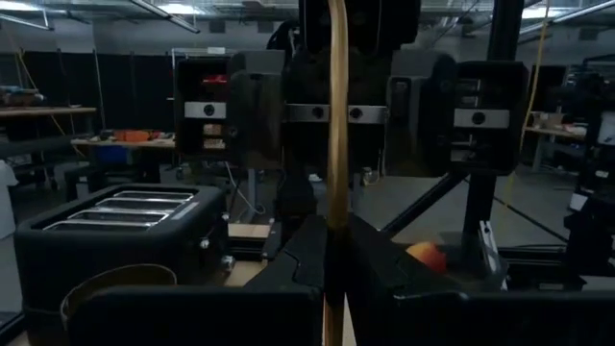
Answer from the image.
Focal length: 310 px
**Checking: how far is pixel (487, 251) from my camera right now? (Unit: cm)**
~56.3 cm.

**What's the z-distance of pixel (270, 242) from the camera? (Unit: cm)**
~67.3 cm.

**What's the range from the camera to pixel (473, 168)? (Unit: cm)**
~16.6 cm.

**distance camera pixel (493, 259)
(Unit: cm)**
~54.1 cm.

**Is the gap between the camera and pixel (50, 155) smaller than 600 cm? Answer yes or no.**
Yes.

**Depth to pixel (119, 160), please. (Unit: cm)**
~295.4 cm.

